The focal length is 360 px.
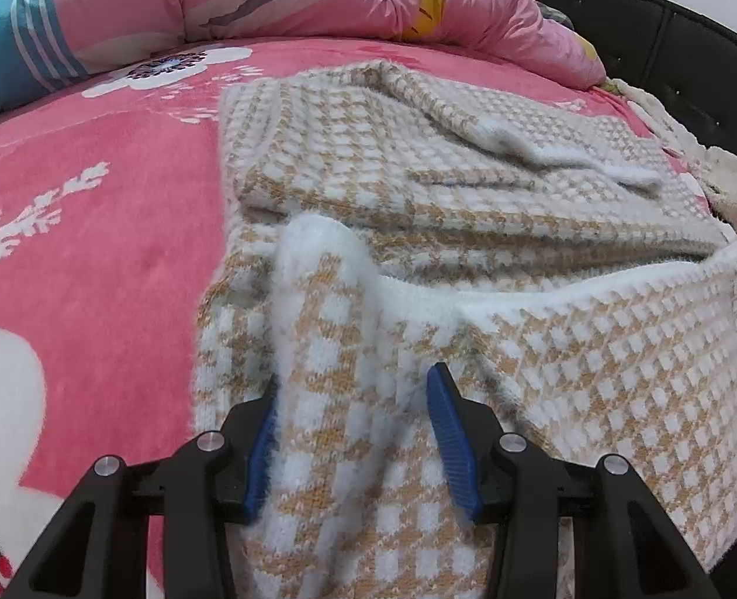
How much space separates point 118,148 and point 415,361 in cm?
24.2

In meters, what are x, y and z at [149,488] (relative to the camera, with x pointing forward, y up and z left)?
(0.062, -0.044, 0.049)

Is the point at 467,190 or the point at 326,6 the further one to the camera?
the point at 326,6

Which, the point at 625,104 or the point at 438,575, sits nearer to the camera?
the point at 438,575

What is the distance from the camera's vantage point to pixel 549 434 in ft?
0.319

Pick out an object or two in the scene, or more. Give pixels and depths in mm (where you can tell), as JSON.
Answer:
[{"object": "pink floral bedsheet", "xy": [64, 247], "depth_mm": 133}, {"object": "black headboard", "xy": [707, 71]}]

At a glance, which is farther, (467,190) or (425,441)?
(467,190)

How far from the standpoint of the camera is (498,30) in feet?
1.834

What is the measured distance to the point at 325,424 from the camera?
8.0 cm

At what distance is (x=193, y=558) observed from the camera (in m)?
0.044

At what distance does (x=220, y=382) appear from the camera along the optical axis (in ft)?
0.318

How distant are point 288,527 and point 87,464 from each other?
7.5 cm

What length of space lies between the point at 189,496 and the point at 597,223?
0.625 ft

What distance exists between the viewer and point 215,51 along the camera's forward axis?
41.3 centimetres

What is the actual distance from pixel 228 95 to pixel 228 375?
199 millimetres

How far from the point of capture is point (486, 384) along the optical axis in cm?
11.5

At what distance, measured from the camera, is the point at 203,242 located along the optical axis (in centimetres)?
14.7

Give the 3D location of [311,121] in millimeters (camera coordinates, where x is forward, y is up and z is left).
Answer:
(167, 91, 29)
